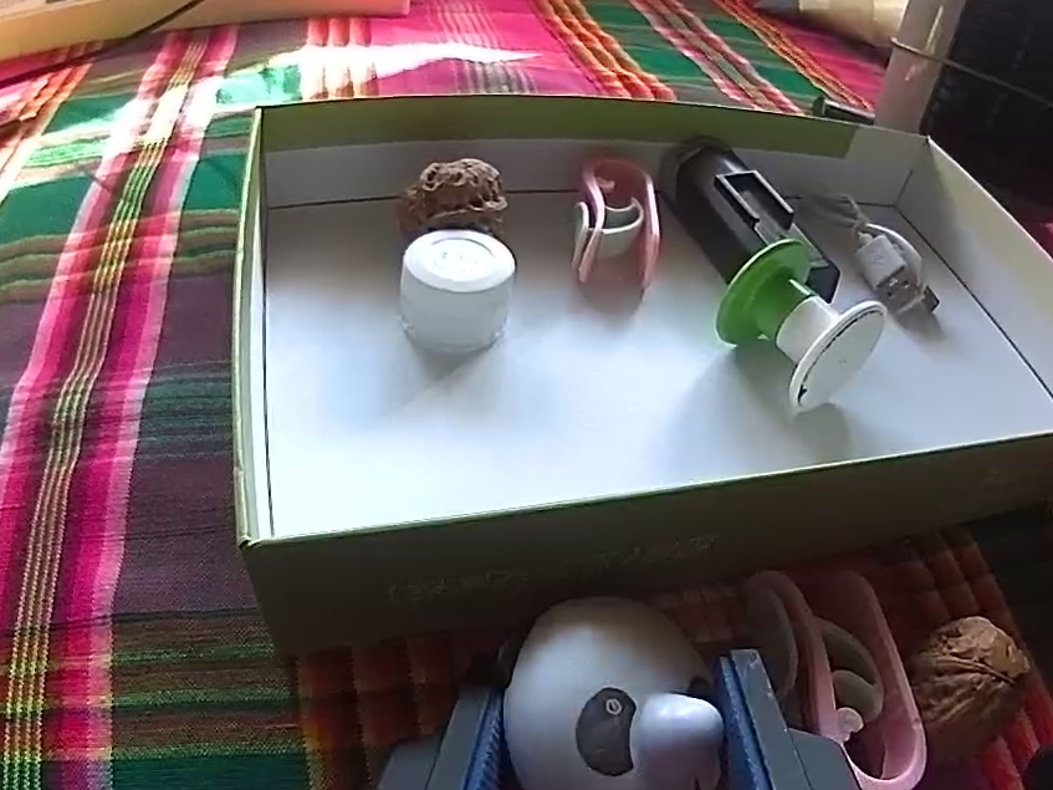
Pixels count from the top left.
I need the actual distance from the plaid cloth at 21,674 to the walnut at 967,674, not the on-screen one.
About 17.7 cm.

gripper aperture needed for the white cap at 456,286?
About 2.6 cm.

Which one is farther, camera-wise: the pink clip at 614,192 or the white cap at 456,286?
The pink clip.

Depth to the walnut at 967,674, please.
About 12.4 cm.

